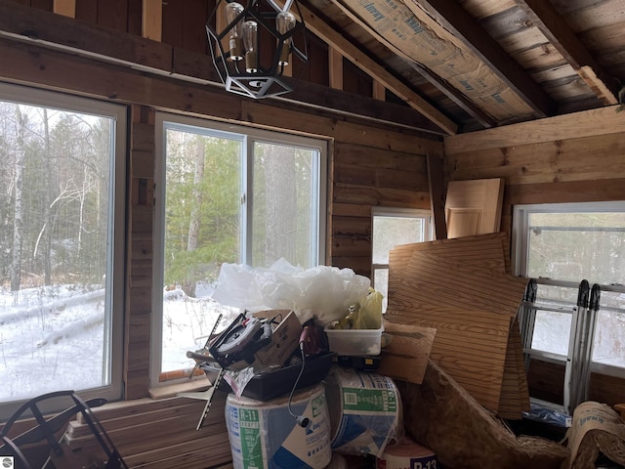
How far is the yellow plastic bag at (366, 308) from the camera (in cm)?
232.8
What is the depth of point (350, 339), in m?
2.264
